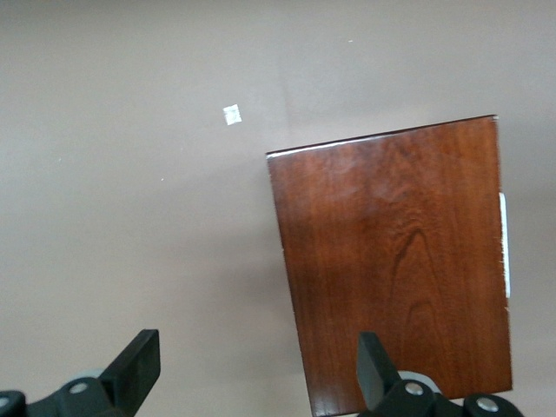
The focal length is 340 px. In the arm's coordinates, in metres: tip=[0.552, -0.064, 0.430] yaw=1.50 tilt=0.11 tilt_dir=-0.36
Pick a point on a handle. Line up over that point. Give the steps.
Handle: at (503, 248)
Spot straight below the gripper: (277, 228)
Gap right in the image ~ 0.263 m
Gap up in the image ~ -0.027 m
Image right, in the arm's axes = (cos(yaw), sin(yaw)) = (cos(1.50), sin(1.50)) = (0.071, 0.997)
Image up, in the arm's axes = (-sin(yaw), cos(yaw)) = (-0.997, 0.071)
Move = gap right * image right + gap up * image up = 0.263 * (0.071, 0.997) + (-0.027) * (-0.997, 0.071) = (0.046, 0.260) m
Target = tip + move = (0.552, -0.064) + (0.046, 0.260) = (0.598, 0.196) m
Distance to move = sqrt(0.046**2 + 0.260**2) = 0.264 m
Lined up before the move (within 0.02 m)? 0.264 >= 0.02, so no
